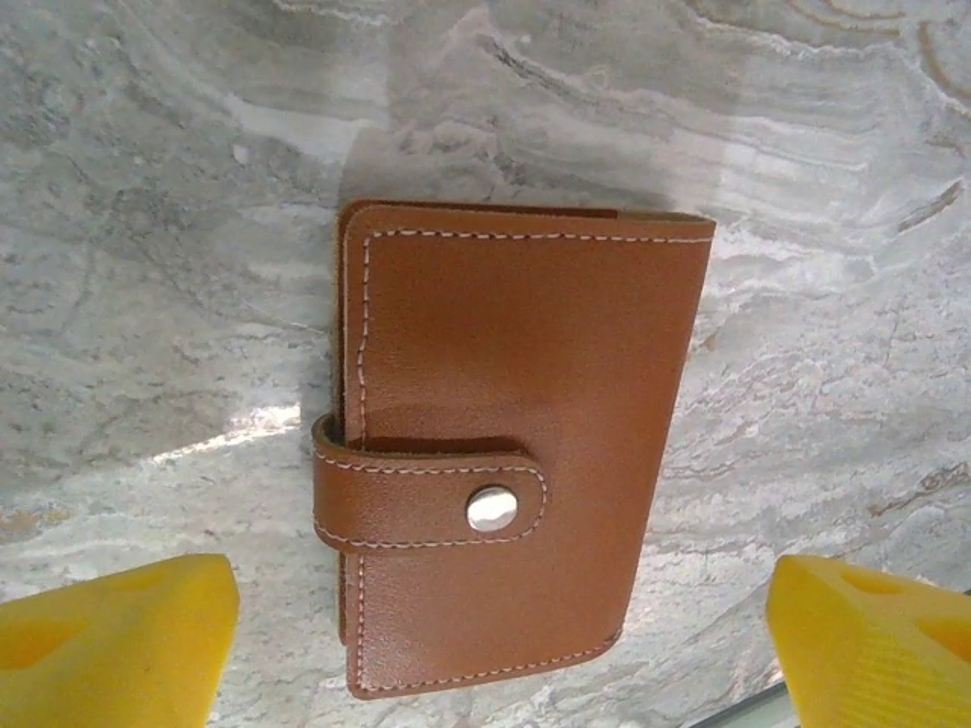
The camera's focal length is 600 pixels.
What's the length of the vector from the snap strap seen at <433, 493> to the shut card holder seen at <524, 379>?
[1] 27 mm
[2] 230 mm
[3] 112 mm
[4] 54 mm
[1] 27 mm
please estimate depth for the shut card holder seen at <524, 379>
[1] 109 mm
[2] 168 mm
[1] 109 mm
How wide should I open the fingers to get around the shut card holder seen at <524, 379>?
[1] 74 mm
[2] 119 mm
[1] 74 mm
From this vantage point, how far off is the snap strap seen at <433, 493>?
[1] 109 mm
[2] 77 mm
[1] 109 mm
